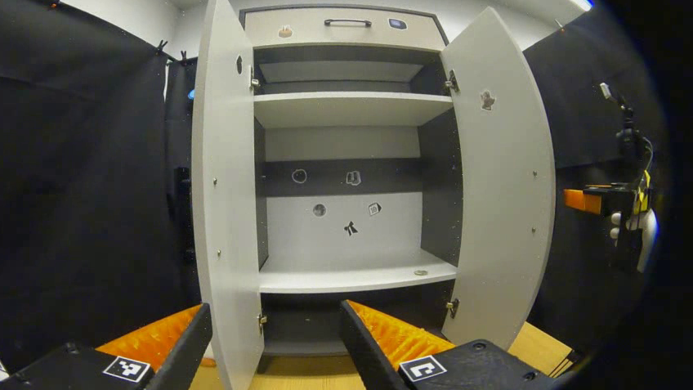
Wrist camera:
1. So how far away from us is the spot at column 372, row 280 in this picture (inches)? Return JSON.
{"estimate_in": 21.7}
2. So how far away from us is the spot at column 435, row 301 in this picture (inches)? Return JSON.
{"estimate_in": 25.3}
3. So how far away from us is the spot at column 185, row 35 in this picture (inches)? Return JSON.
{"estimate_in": 48.7}
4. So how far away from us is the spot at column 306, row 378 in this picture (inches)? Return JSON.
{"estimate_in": 20.6}
